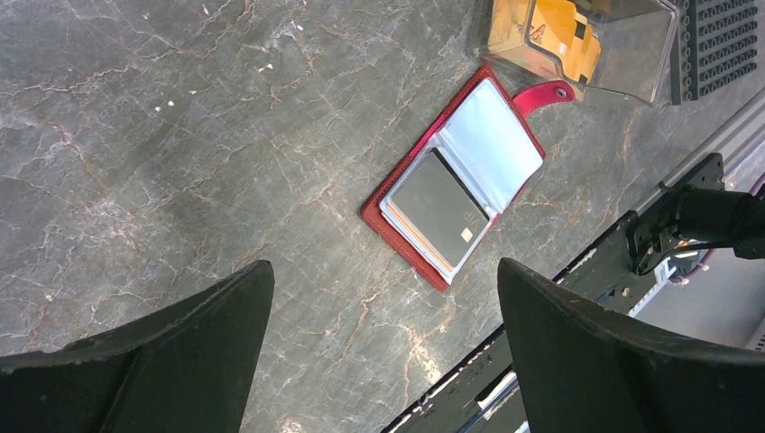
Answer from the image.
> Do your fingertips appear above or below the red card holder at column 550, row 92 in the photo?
below
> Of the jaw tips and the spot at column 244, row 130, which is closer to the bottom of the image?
the jaw tips
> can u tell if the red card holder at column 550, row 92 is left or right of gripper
right
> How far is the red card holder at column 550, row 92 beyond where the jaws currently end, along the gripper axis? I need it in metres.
0.200
